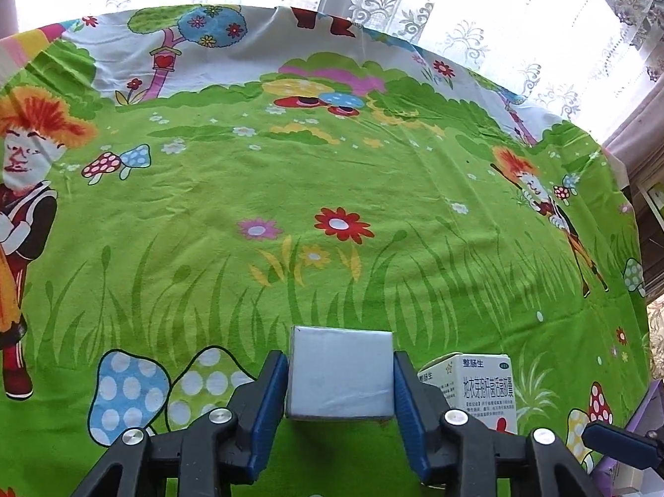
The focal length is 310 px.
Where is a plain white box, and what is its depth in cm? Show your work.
Position in the image: (340, 370)
Edge pixels: (289, 373), (393, 373)
Size in the image = 393 - 289 = 104 px
Actual size: about 3.8 cm
Distance from the camera = focal length * actual size / size in the image = 310 * 3.8 / 104 = 11.3 cm
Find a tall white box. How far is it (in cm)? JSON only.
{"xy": [475, 384], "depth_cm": 13.4}
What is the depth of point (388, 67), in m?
0.38
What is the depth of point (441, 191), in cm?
27.2
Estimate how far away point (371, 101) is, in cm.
33.8
